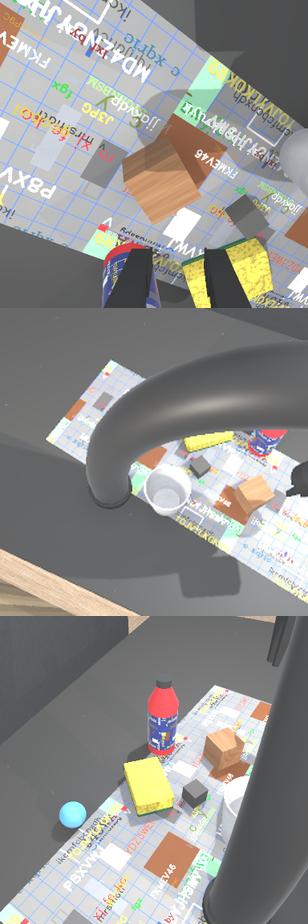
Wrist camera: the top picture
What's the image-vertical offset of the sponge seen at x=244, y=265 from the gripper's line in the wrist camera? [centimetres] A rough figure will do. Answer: down: 15 cm
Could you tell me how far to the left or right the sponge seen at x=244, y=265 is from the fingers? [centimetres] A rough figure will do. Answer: right: 8 cm
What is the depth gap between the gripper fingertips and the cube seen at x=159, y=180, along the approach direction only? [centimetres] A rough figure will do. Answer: approximately 15 cm
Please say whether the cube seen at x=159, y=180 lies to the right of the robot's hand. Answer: no
